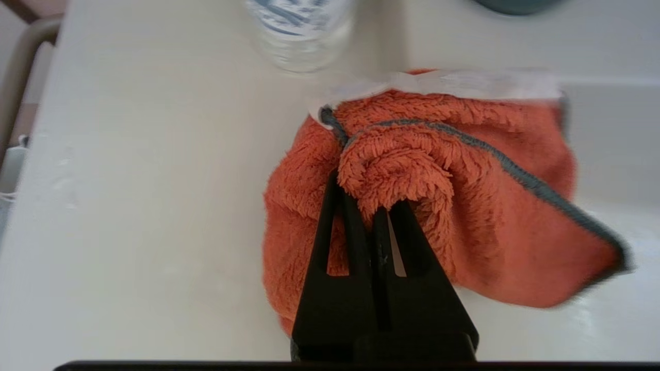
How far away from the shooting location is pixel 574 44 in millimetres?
179

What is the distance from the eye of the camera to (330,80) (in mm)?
227

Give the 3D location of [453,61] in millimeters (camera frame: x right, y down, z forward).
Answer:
(64, -67, 174)

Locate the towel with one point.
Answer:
[428, 206]

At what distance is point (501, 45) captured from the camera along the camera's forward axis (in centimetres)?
17.7

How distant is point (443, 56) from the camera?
0.174 metres

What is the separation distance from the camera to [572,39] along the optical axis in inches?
7.06

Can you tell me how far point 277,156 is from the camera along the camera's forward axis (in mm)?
208

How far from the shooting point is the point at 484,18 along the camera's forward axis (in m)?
0.180

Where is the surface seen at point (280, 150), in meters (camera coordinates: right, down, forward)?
(-0.031, -0.025, 0.209)

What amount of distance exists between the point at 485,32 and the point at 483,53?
0.51 inches

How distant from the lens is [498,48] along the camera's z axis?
177mm
